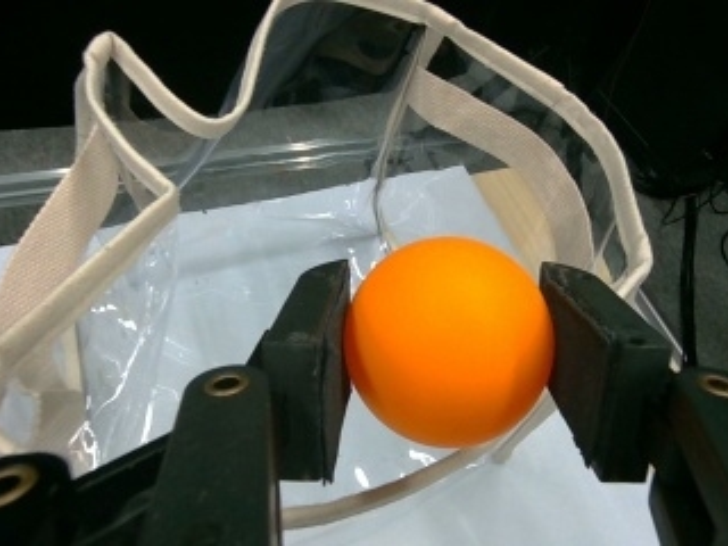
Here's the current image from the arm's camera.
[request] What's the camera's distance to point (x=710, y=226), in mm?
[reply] Looking through the camera, point (x=710, y=226) is about 1397 mm away.
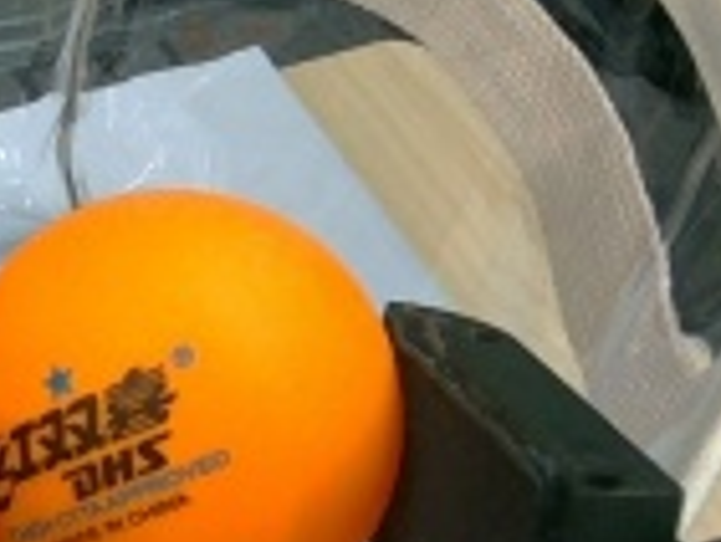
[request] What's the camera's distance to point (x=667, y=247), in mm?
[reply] Looking through the camera, point (x=667, y=247) is about 209 mm away.
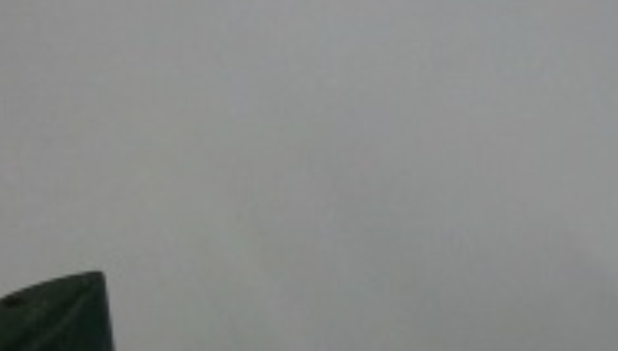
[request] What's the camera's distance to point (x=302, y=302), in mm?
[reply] Looking through the camera, point (x=302, y=302) is about 187 mm away.
